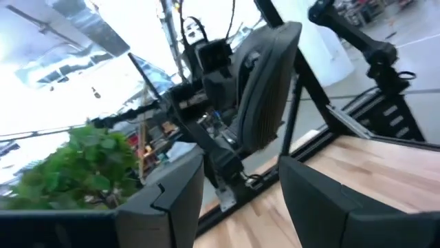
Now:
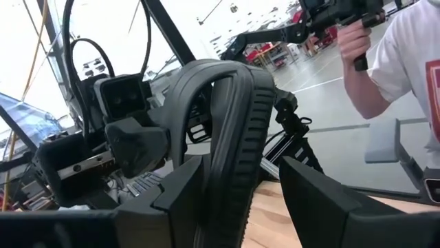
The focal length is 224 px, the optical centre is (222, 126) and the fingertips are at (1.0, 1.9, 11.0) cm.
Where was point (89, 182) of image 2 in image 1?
[194, 112]
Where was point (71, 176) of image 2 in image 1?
[185, 107]
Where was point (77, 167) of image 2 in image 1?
[188, 103]
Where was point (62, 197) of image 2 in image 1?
[182, 118]
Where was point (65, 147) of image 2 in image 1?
[181, 89]
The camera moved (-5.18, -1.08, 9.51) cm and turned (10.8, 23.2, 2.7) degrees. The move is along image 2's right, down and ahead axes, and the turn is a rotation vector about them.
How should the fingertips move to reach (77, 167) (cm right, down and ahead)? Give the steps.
Same point in image 1: (188, 103)
Lens distortion: small, but there's too little parallax to triangulate reliably
Estimated depth: about 19.9 cm
Right of the camera = (x - centre x) * depth / focal length = (77 - 222) * 19.9 / 224 = -12.9 cm
Down from the camera = (y - centre y) * depth / focal length = (167 - 126) * 19.9 / 224 = 3.6 cm
From the fingertips = (right, down, depth) - fingertips = (-12.9, 3.6, 19.9) - (1.0, 1.9, 11.0) = (-13.9, 1.7, 8.9) cm
Would closing now pinch that exact spot? no
